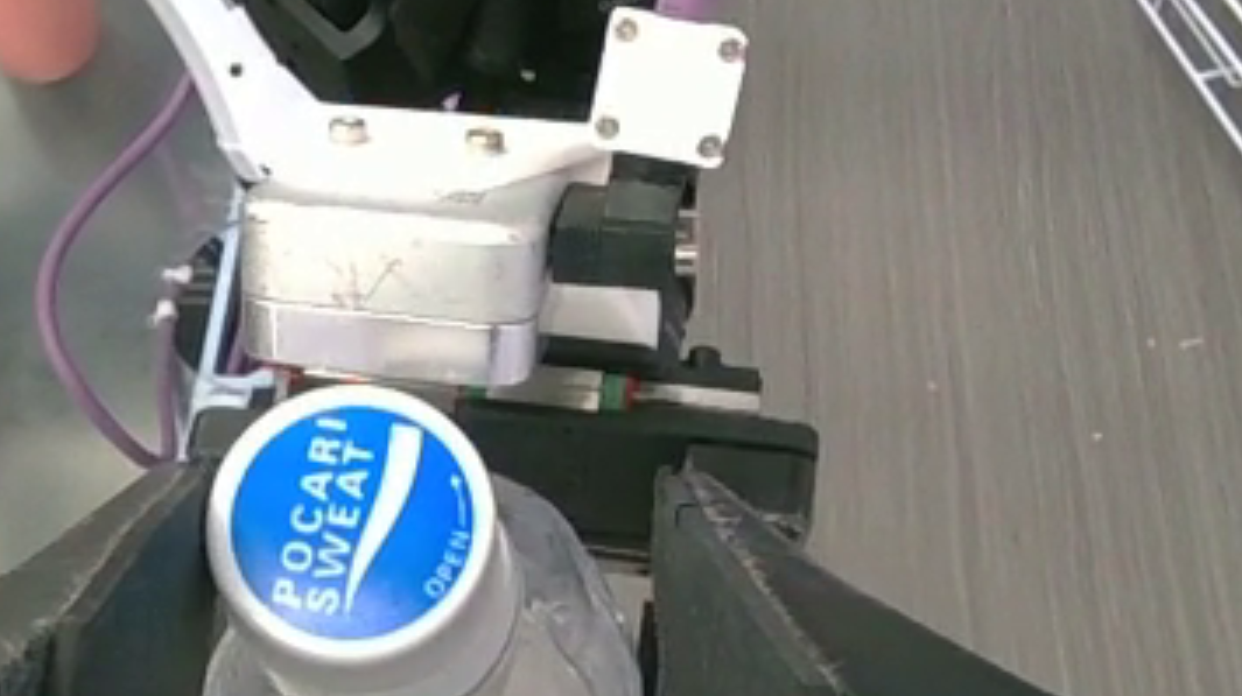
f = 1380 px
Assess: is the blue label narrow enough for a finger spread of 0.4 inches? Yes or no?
no
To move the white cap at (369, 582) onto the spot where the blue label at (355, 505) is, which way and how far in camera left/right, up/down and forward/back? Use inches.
left by 0.1 inches, up by 0.3 inches, forward by 0.1 inches
